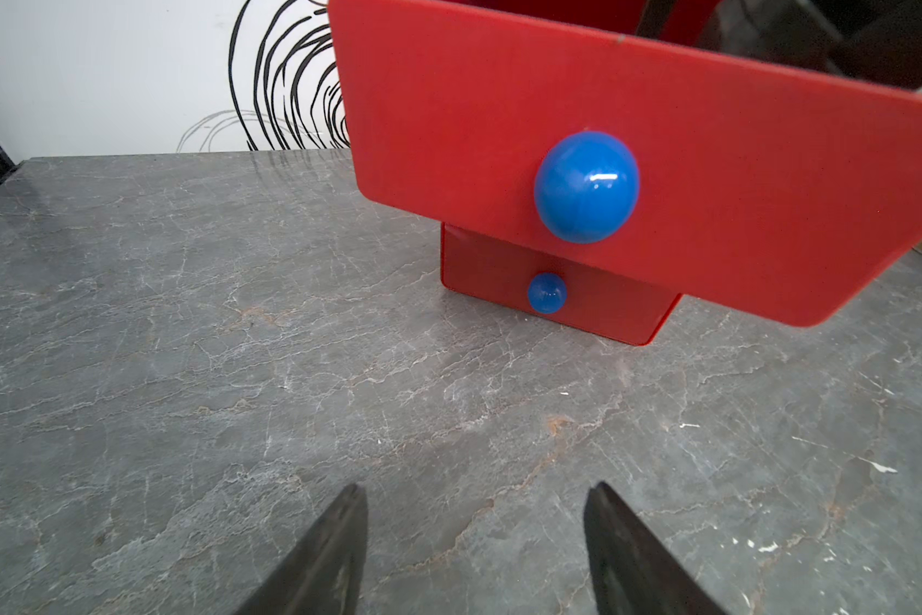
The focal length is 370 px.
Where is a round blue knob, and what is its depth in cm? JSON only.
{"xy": [588, 170], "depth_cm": 10.0}
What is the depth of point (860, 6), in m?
0.09
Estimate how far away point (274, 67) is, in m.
0.48
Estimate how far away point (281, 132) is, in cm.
52.1
